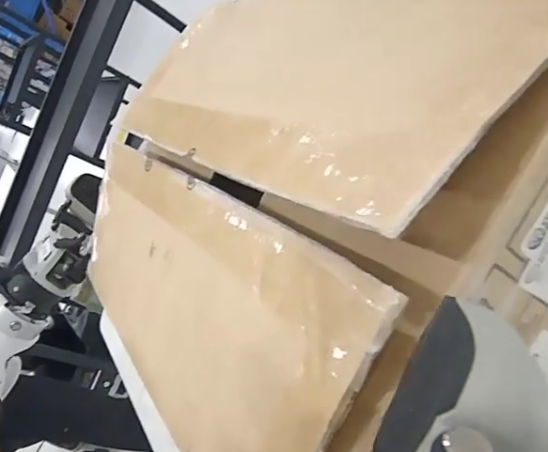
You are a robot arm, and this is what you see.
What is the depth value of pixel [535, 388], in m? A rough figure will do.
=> Approximately 0.08 metres.
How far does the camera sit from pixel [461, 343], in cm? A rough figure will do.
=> Approximately 9 centimetres.
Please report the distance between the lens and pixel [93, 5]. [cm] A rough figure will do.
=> Approximately 104 centimetres.
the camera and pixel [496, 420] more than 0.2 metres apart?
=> No.
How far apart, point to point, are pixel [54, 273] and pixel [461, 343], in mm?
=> Approximately 416 millimetres.
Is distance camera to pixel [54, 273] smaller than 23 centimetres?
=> No.
